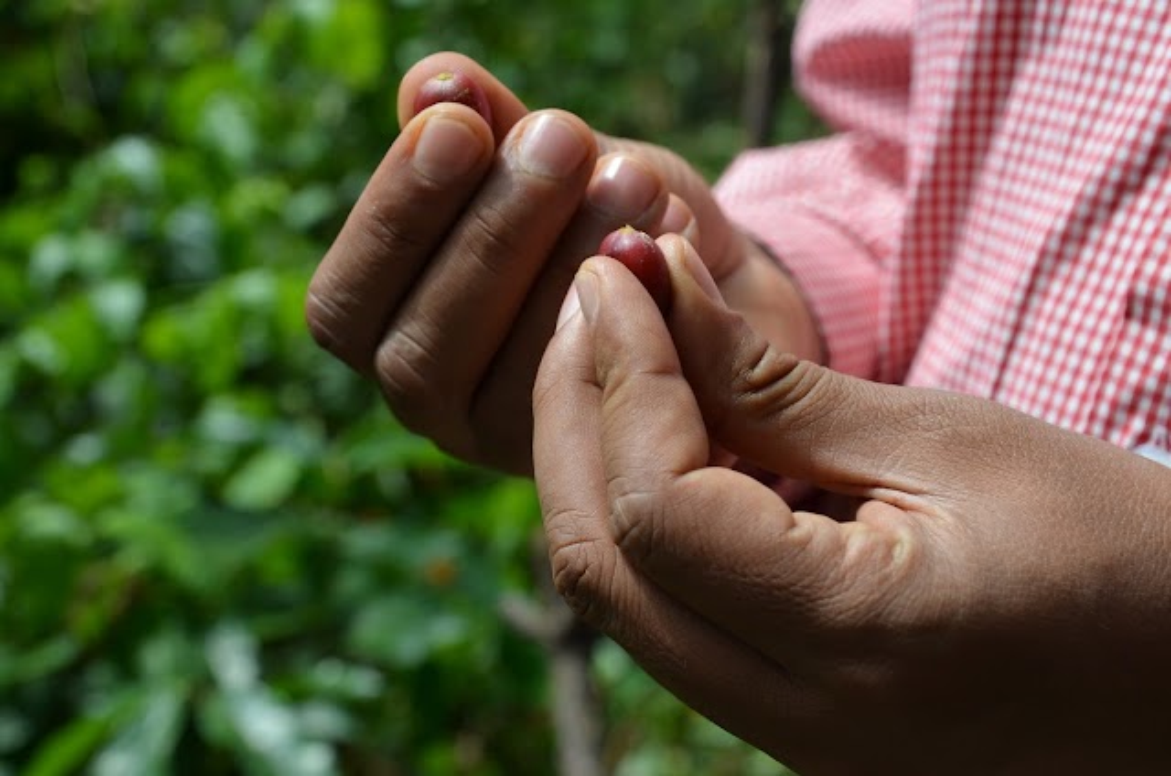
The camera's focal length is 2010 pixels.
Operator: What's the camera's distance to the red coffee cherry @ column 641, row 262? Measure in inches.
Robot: 12.7 inches.
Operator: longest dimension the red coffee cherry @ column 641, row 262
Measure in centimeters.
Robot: 1.5 centimeters.
